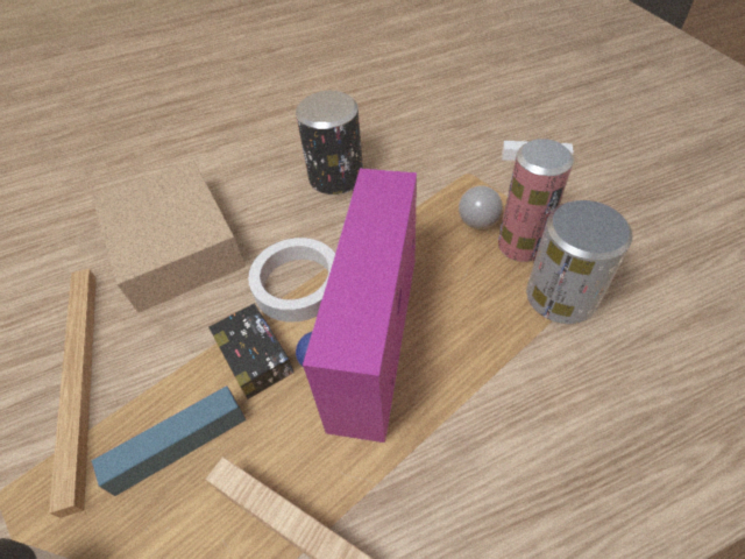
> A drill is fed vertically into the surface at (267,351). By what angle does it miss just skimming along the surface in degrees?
90
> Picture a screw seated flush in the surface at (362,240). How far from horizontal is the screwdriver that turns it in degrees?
90
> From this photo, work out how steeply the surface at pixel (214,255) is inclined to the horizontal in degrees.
90
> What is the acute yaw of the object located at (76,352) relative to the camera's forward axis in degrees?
13
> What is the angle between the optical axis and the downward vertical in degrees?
38
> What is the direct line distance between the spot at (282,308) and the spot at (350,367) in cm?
19
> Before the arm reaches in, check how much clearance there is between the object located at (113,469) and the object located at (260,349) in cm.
1
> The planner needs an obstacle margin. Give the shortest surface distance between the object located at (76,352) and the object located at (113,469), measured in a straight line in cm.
2
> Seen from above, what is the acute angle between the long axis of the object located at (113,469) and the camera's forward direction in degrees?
61
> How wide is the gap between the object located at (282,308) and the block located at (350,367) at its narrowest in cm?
2
